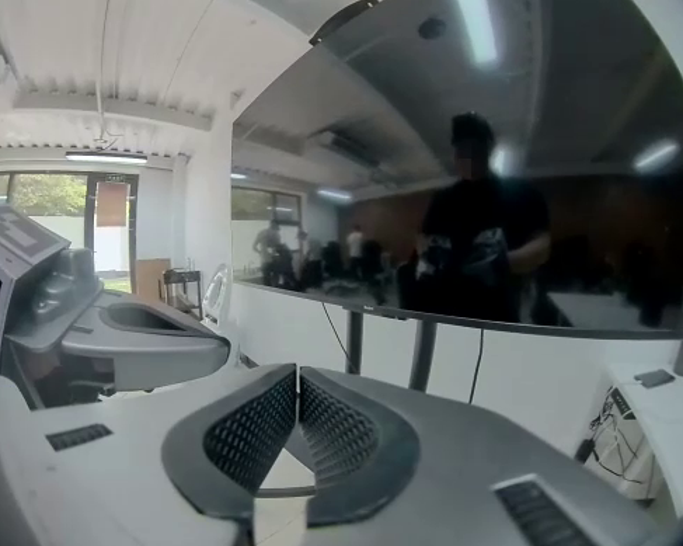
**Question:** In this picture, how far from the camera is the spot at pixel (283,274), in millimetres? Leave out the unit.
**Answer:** 574

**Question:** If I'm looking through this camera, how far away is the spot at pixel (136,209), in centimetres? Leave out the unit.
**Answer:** 228

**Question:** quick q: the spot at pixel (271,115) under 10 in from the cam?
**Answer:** No.

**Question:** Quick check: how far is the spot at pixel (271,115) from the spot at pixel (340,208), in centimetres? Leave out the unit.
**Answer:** 42

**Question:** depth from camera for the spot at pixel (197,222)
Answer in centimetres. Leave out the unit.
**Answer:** 232

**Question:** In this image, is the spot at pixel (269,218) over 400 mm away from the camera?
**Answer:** Yes.

